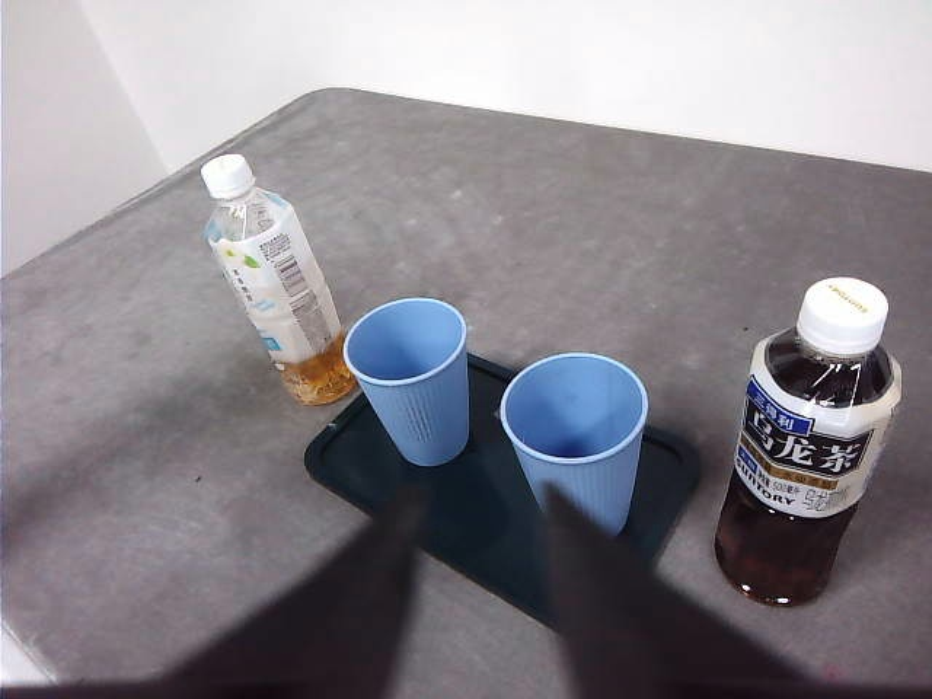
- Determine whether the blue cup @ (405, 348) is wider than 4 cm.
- Yes
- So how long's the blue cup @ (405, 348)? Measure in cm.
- close to 11.8 cm
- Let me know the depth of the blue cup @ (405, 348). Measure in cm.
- Roughly 47.4 cm.
